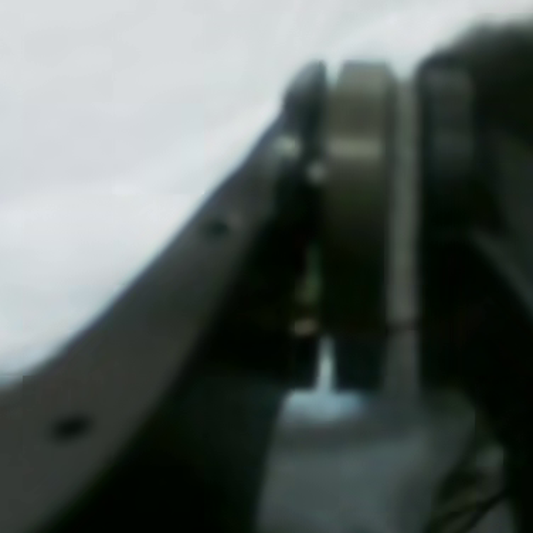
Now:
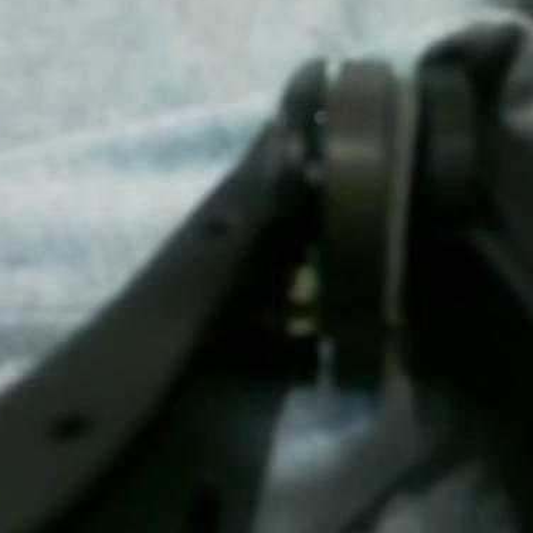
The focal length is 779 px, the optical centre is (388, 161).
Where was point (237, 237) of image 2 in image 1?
on the gripper
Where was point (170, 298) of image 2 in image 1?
on the gripper
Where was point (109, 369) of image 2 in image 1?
on the gripper
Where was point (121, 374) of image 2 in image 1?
on the gripper
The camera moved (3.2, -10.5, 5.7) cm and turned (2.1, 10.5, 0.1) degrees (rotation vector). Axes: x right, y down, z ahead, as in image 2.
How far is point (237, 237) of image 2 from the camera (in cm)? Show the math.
Match in image 1: it moves with the camera, so can't triangulate
Depth: about 8.2 cm
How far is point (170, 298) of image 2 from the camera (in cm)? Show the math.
Match in image 1: it moves with the camera, so can't triangulate
Depth: about 7.4 cm
